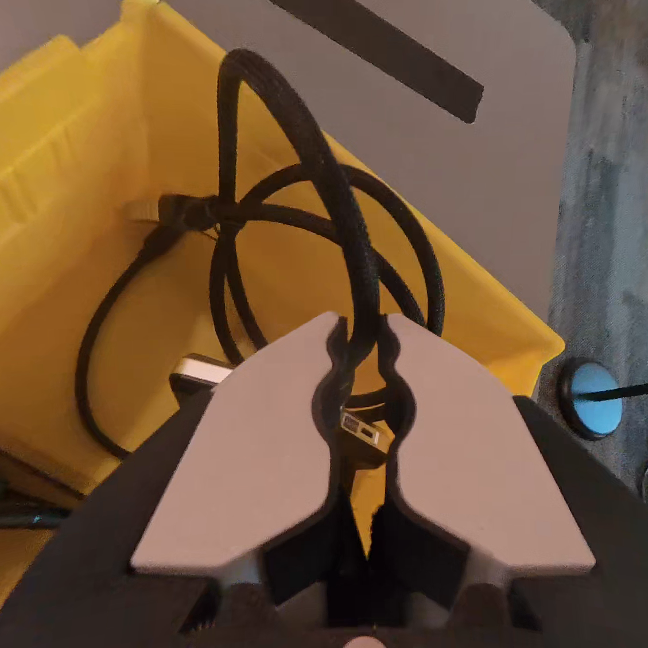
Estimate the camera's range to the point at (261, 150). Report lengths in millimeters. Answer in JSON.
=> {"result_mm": 196}
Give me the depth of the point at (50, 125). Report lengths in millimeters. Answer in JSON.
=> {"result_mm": 164}
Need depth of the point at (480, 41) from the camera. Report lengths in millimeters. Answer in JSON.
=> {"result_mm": 401}
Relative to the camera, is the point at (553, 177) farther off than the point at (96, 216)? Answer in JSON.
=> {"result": true}
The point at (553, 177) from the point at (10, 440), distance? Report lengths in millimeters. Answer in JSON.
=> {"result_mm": 413}
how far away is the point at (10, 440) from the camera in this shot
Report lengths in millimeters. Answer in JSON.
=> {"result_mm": 205}
